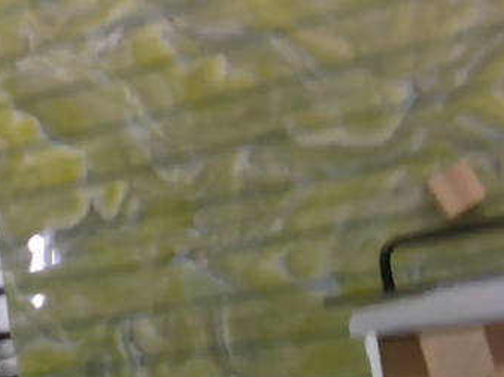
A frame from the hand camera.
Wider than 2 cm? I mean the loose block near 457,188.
Yes
